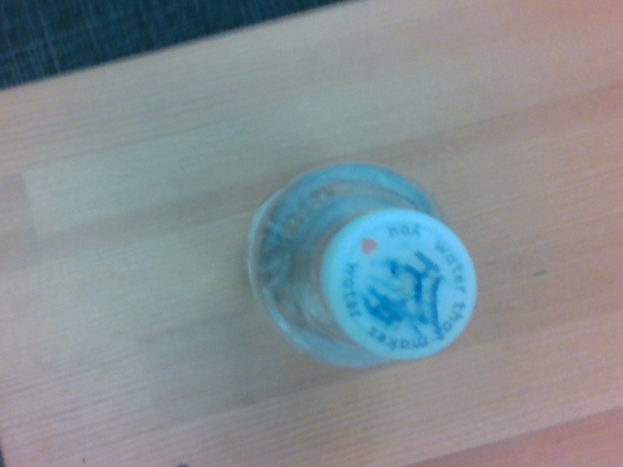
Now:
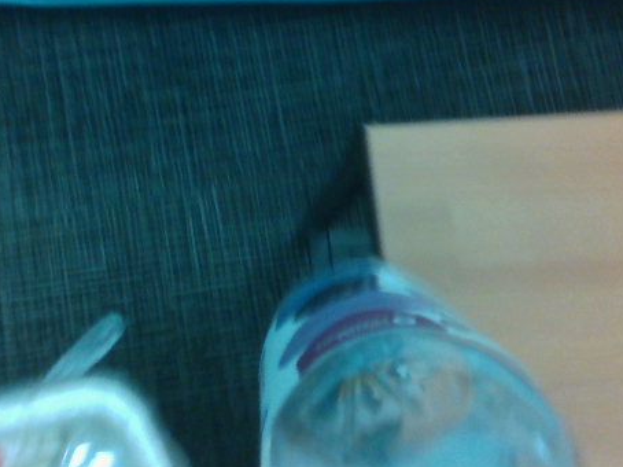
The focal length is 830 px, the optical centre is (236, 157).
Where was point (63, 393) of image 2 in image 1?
out of view
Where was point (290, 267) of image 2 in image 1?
hidden
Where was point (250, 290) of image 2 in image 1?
hidden
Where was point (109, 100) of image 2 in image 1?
out of view
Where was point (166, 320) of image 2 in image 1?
out of view
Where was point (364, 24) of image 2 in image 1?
out of view
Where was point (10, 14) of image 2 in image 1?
out of view
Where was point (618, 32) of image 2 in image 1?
out of view
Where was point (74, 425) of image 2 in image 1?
out of view
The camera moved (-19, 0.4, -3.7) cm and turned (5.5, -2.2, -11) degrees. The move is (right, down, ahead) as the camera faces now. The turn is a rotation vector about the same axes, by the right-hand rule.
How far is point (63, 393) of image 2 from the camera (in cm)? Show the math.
Same point in image 1: out of view, so can't triangulate
Estimated depth ≈ 50.4 cm
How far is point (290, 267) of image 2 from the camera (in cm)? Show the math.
Same point in image 1: hidden, so can't triangulate
Estimated depth ≈ 92.1 cm
